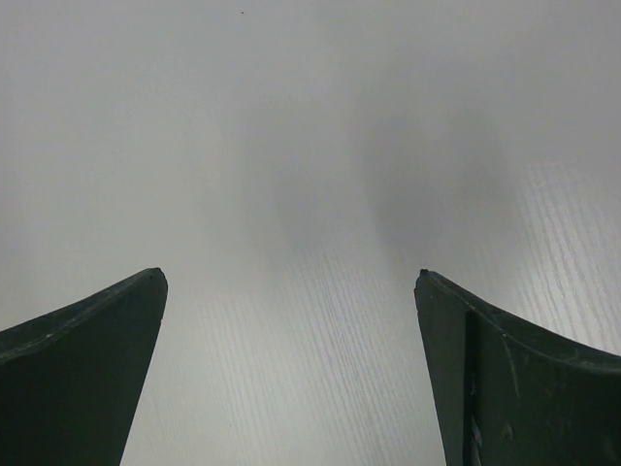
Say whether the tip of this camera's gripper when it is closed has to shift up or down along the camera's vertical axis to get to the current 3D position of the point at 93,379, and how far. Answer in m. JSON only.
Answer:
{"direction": "down", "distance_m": 0.019}

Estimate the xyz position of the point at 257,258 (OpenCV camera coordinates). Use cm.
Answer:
(-3.6, 1.7, 28.1)

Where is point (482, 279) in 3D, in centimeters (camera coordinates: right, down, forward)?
(9.3, 2.5, 22.7)

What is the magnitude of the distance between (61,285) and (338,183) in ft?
0.875

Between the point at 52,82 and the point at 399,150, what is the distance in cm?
31.2

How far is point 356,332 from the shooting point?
0.255 meters

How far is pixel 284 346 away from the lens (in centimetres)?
27.4

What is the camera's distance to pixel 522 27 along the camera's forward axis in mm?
217

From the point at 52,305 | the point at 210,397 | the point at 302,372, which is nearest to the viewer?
the point at 302,372

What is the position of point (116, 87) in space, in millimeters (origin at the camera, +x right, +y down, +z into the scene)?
(-155, -116, 328)

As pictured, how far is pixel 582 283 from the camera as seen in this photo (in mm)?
209

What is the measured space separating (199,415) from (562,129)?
0.294m

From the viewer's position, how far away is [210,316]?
0.974 ft

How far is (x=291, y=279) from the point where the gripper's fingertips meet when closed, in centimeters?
12.3

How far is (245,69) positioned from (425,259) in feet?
0.567

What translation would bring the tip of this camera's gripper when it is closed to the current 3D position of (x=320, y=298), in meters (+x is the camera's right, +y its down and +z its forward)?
(0.016, 0.024, 0.115)

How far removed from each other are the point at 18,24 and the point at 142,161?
0.202 m

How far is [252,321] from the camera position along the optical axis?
0.283 metres

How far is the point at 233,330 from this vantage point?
28.9 centimetres

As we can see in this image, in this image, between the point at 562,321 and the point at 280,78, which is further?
the point at 280,78

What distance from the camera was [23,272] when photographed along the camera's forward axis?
1.238 feet

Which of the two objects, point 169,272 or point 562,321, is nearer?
point 562,321

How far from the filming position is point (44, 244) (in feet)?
1.199

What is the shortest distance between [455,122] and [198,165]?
0.175 metres

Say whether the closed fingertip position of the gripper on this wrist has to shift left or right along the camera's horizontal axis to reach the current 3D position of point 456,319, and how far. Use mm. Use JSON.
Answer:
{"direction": "right", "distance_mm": 46}

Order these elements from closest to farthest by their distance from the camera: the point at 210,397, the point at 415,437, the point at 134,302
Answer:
the point at 134,302 → the point at 415,437 → the point at 210,397

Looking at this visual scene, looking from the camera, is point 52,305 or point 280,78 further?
point 52,305
